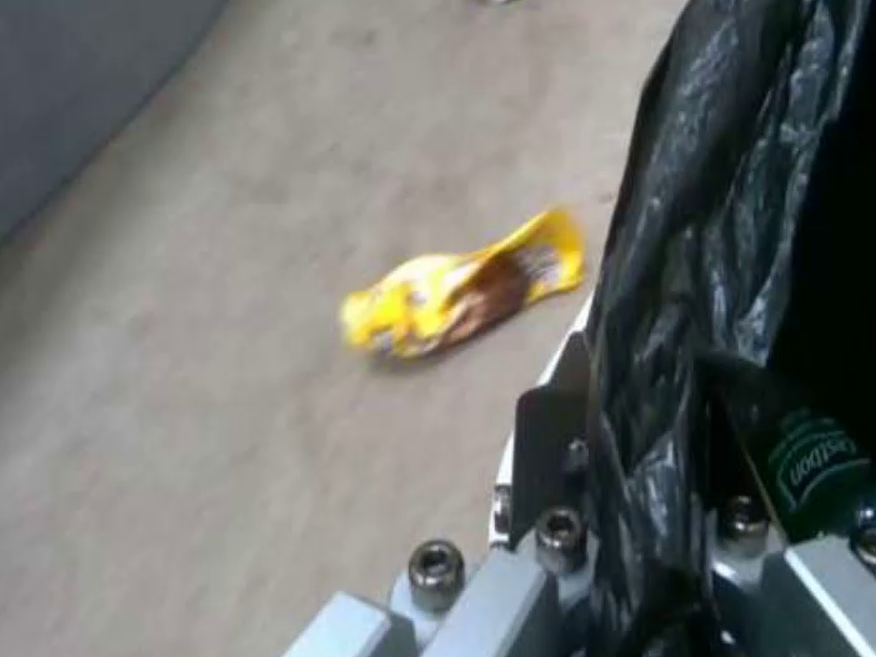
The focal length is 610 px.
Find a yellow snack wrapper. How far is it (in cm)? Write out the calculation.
Pixel: (435, 301)
Edges: (344, 332), (582, 248)
Size in pixels = √((582 − 344)² + (332 − 248)²) = 252 px
Actual size ≈ 18.8 cm
Distance = focal length × actual size / size in pixels = 610 × 18.8 / 252 = 45.5 cm
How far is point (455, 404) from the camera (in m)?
0.457
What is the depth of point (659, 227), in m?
0.107
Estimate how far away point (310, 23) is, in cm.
67.0
